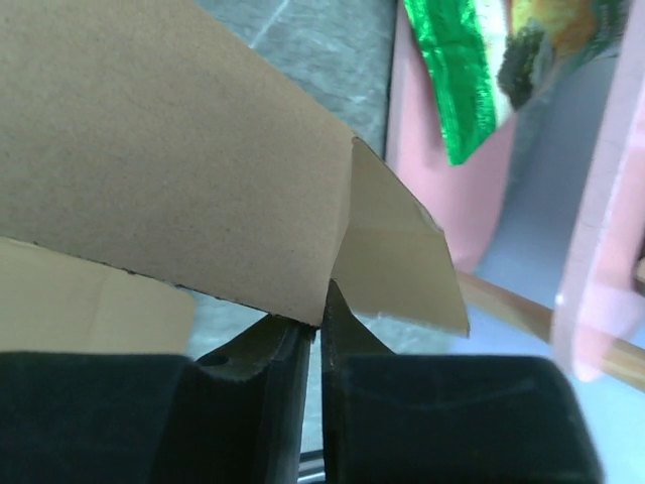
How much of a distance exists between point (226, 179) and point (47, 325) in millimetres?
216

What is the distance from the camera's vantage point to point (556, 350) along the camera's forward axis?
0.859 ft

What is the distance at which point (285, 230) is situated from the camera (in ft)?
0.346

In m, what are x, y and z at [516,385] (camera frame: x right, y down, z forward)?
(0.015, 0.012, 0.032)

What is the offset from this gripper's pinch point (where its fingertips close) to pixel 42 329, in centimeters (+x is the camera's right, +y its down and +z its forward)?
(-16.8, 3.5, 8.8)

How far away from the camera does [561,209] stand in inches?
20.46

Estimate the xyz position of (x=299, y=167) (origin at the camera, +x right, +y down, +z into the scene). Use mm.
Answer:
(-8, -20, 110)

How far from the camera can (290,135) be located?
10.9 cm

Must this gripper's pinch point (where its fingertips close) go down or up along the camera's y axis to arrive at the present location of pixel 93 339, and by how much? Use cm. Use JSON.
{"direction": "down", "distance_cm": 4.7}

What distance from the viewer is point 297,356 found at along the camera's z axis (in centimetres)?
10.7

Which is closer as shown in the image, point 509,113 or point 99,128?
point 99,128

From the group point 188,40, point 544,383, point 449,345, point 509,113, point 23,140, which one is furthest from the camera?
point 449,345

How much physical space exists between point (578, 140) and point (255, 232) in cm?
53.7

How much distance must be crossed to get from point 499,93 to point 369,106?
0.345 ft

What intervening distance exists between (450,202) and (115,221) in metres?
0.364

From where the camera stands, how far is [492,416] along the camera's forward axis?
0.100ft

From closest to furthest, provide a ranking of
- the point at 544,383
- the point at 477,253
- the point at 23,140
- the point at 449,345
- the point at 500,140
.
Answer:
1. the point at 544,383
2. the point at 23,140
3. the point at 500,140
4. the point at 477,253
5. the point at 449,345

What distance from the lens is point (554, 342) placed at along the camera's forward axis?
25.8cm

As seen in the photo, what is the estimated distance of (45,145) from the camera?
7.1 cm

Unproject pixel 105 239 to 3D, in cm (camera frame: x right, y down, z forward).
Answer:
(-4.4, 0.0, 7.7)

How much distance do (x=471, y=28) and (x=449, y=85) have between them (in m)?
0.040

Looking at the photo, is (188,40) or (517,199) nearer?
(188,40)

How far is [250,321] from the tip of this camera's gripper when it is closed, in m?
0.201

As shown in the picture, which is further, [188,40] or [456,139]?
[456,139]

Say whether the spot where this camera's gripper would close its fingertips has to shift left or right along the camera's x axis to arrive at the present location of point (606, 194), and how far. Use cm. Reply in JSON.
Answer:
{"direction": "right", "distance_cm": 15.8}

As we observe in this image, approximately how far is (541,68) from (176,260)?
30.0 cm

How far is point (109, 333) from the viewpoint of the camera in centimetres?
26.4
